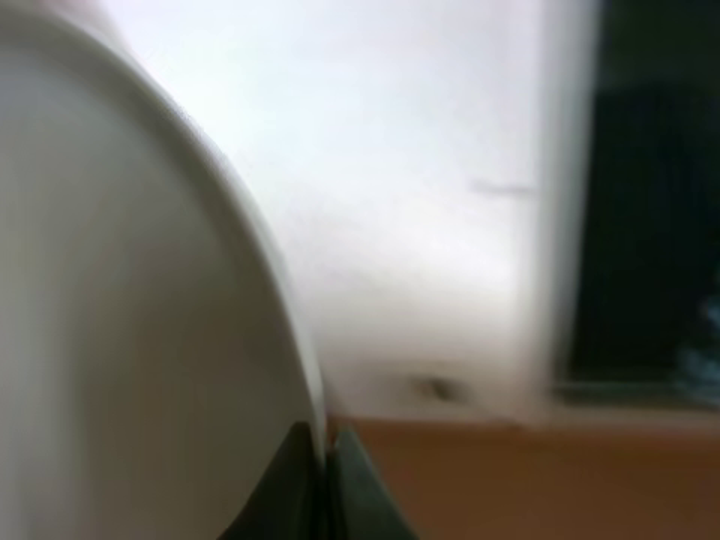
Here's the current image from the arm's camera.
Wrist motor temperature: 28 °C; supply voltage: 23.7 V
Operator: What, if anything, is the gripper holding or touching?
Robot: The gripper appears to be holding the rim of a large, pale, round object.
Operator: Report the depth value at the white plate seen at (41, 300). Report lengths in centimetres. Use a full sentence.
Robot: The white plate seen at (41, 300) appears at a camera distance of 11.5 cm.
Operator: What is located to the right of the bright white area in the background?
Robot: A dark, nearly black area
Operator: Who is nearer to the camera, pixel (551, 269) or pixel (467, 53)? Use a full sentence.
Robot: Comparing pixel (551, 269) with pixel (467, 53), the nearer to the camera is pixel (467, 53).
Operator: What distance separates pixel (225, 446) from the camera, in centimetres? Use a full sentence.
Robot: Pixel (225, 446) lies at roughly 10.8 cm from the camera.
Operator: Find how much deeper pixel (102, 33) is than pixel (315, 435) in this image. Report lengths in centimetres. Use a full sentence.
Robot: Relative to the camera, pixel (102, 33) is deeper than pixel (315, 435) by 31.8 cm.
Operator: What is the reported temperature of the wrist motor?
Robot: The reported wrist motor temperature is 28 °C.
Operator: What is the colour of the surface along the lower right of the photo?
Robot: Reddish brown or orange
